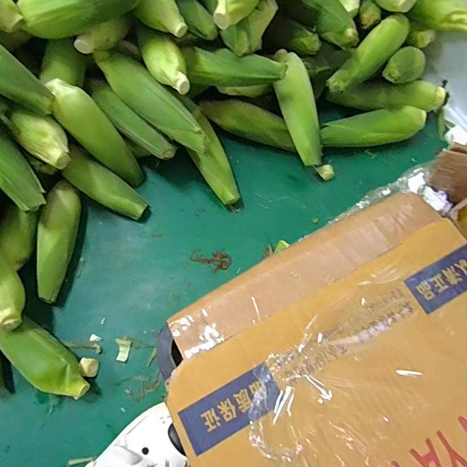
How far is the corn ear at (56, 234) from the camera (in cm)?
62.3
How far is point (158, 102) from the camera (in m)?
0.581
